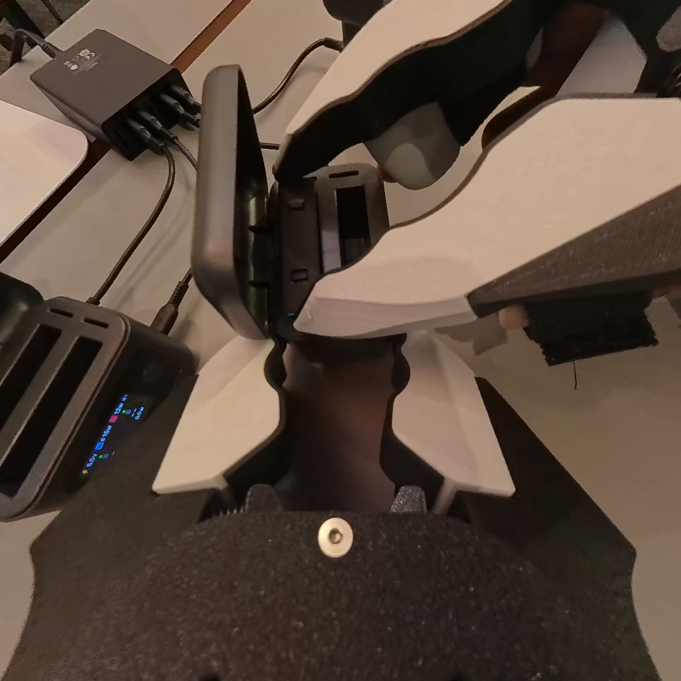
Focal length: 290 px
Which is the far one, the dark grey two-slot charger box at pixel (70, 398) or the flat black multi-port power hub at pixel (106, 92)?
the flat black multi-port power hub
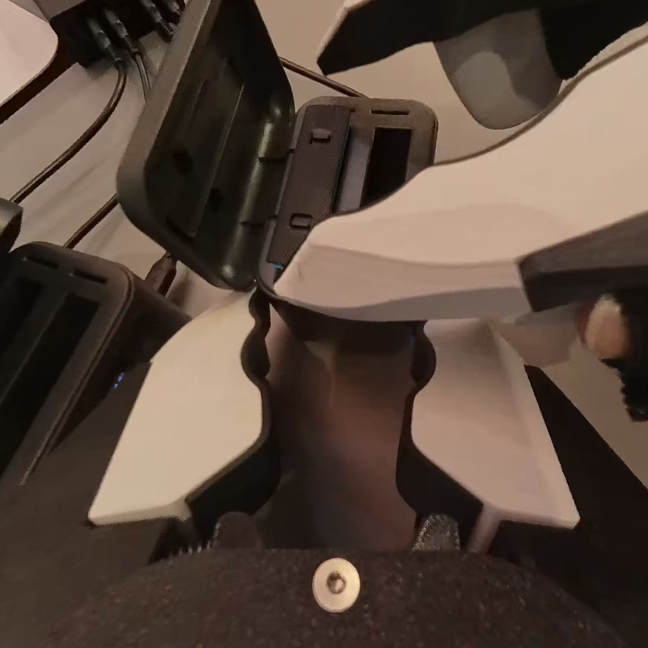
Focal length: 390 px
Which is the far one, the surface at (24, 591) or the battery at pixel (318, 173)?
the battery at pixel (318, 173)
